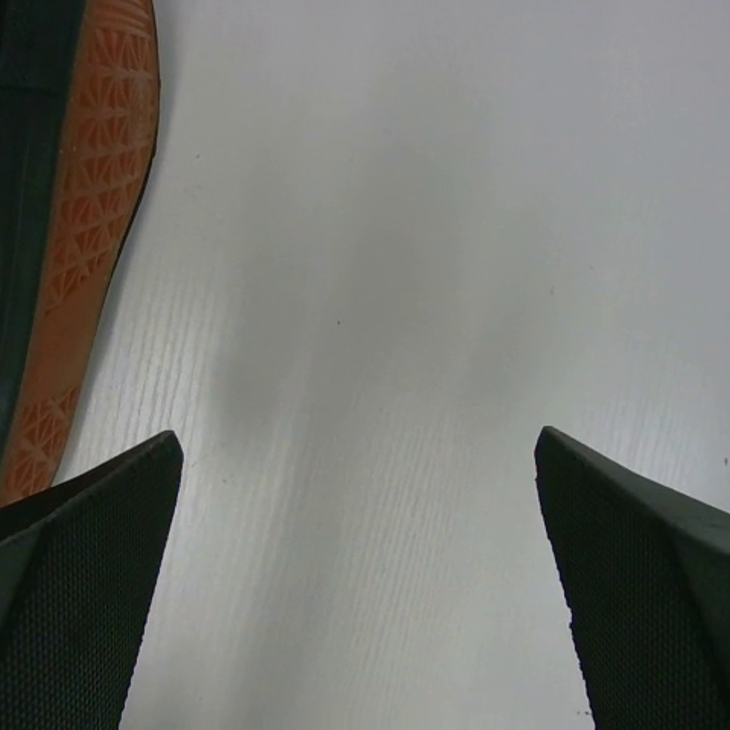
With respect to the black shoe at 11,110, does a rightward slide of the gripper in the camera image move it away from it or toward it?
Options: away from it | toward it
away from it

Placing a thin print of this photo face up on a lightbox and looking down, which side would the black shoe at 11,110 appear on: left or right?
Options: left | right
left

